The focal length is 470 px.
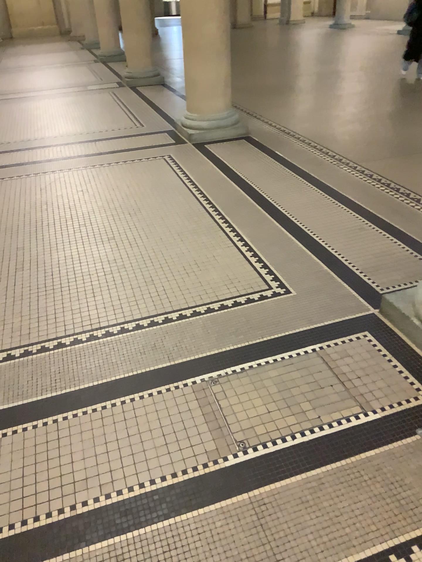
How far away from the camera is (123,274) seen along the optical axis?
2912mm

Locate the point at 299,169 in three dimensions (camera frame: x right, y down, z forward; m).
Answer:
(0.84, -1.00, 4.40)

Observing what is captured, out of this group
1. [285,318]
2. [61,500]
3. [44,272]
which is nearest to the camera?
[61,500]

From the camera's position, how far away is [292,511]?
5.04 feet

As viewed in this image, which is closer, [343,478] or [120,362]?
[343,478]

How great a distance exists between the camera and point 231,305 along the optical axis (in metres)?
2.57

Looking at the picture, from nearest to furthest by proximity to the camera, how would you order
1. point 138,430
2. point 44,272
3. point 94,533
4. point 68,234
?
point 94,533
point 138,430
point 44,272
point 68,234

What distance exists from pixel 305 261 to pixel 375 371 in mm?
1019

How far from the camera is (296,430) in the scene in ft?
5.96

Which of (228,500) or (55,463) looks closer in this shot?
(228,500)

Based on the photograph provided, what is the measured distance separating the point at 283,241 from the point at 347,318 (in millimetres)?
922

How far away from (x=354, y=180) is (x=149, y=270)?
2.16 metres

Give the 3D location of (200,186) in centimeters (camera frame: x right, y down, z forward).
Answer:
(-9, -78, 413)

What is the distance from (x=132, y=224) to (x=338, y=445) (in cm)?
233

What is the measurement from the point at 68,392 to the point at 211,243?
1.51 m

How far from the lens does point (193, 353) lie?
223cm

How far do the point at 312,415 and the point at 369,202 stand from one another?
7.53 ft

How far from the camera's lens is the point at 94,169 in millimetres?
4672

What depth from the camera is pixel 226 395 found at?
6.57 feet

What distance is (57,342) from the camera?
236 cm

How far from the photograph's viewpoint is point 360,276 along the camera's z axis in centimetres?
271

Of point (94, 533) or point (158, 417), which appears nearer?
point (94, 533)

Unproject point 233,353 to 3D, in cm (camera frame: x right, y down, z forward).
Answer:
(11, 37, 222)
